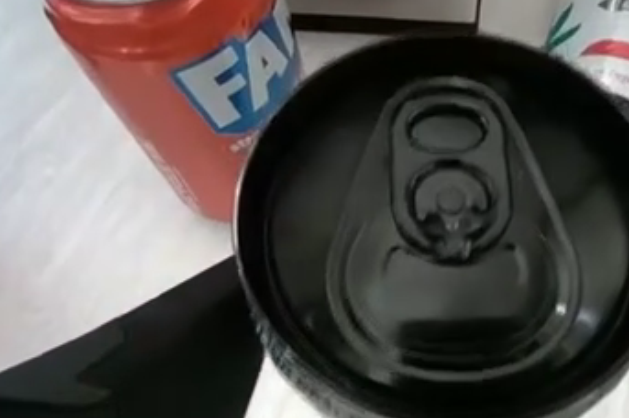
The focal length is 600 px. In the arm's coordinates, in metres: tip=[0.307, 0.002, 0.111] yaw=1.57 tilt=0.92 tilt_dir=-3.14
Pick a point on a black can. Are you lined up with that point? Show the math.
Black can: at (448, 226)
Going straight down, the gripper lands at: (454, 270)
Offset right in the image ≈ -0.003 m
Offset up in the image ≈ -0.008 m (measured in the arm's xy plane; from this camera angle, the point appears above the landing spot)
Image right, in the arm's axes = (cos(yaw), sin(yaw)) = (cos(1.57), sin(1.57)) = (0.001, 1.000)
Image up, in the arm's axes = (-sin(yaw), cos(yaw)) = (-1.000, 0.001)
Move = offset right × image right + offset up × image up = -0.003 × (0.001, 1.000) + (-0.008) × (-1.000, 0.001) = (0.008, -0.003) m
Goal = tip + move = (0.307, 0.002) + (0.008, -0.003) = (0.315, -0.001) m
Length of the move = √(0.008² + (-0.003)²) = 0.009 m
Lined up (within 0.02 m)? 0.009 < 0.02, so yes
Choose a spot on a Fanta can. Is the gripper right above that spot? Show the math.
Fanta can: at (165, 13)
Going straight down, the gripper lands at: (454, 270)
Offset right in the image ≈ -0.065 m
Offset up in the image ≈ 0.062 m
Image right, in the arm's axes = (cos(yaw), sin(yaw)) = (cos(1.57), sin(1.57)) = (0.001, 1.000)
Image up, in the arm's axes = (-sin(yaw), cos(yaw)) = (-1.000, 0.001)
Move = offset right × image right + offset up × image up = -0.065 × (0.001, 1.000) + 0.062 × (-1.000, 0.001) = (-0.062, -0.065) m
Goal = tip + move = (0.307, 0.002) + (-0.062, -0.065) = (0.245, -0.063) m
Length of the move = √((-0.062)² + (-0.065)²) = 0.090 m
Lined up (within 0.02 m)? 0.090 ≥ 0.02, so no
